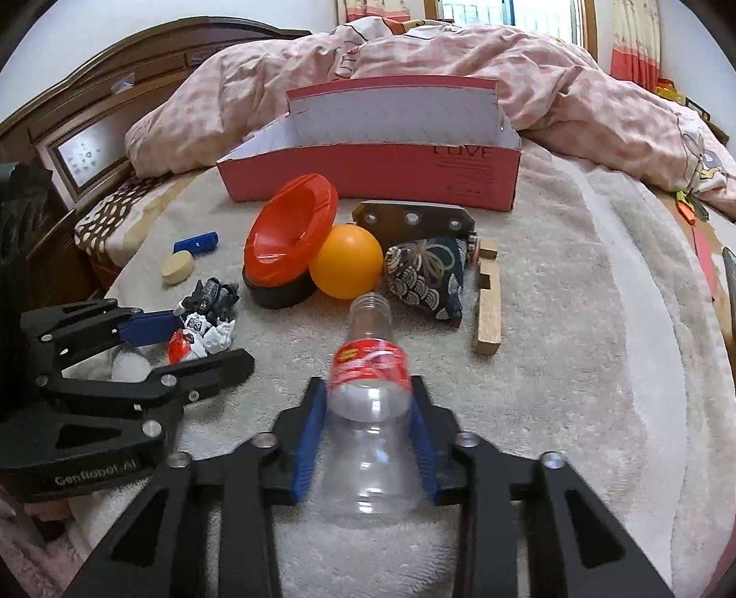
If I drew a straight line from the orange ball at (347, 268) to the spot at pixel (484, 454), how long would it be in centimetres?
About 10.1 centimeters apart.
whats closer to the camera the spot at pixel (192, 300) or the spot at pixel (165, 161)
It looks like the spot at pixel (192, 300) is nearer.
Find the real distance, not the image one, between the spot at pixel (513, 252) and the spot at pixel (165, 161). Measure in centimetres.
I'd say 62.4 centimeters.
